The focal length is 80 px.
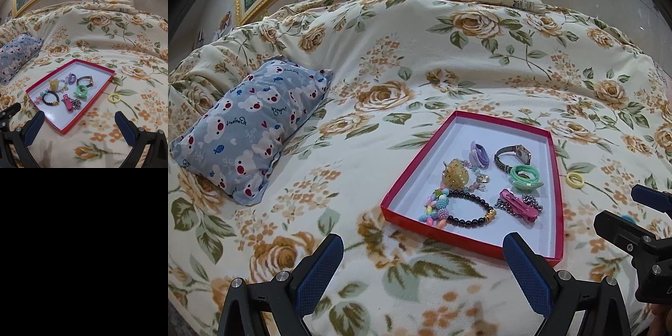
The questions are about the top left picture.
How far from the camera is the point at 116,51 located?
483mm

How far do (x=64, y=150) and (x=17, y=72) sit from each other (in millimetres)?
614

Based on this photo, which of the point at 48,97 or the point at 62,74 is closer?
the point at 48,97

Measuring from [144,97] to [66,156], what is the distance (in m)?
0.27

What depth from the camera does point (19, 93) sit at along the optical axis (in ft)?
0.97

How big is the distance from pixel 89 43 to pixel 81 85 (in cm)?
39.1

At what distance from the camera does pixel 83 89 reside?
26.8cm

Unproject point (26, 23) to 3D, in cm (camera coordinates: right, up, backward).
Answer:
(-59.3, 65.2, -56.2)

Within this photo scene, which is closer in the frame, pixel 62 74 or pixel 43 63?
pixel 62 74

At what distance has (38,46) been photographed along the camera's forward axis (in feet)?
2.03

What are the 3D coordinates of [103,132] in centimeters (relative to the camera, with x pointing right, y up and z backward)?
(4.2, -10.2, -15.3)

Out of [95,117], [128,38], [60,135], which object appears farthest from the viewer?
[128,38]

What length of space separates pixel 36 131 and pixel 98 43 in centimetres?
56.6

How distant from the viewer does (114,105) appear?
211 millimetres

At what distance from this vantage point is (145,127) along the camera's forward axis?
0.14 metres

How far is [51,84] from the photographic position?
0.26 meters

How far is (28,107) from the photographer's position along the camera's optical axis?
0.23 metres

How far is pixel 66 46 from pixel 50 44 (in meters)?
0.15

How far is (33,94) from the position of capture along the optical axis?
0.870 ft

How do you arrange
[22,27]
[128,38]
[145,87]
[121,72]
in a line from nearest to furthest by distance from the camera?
[145,87] → [121,72] → [128,38] → [22,27]

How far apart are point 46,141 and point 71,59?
0.45 metres

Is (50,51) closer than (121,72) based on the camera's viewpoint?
No

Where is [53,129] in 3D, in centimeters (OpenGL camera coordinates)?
(-6.9, -10.6, -16.5)
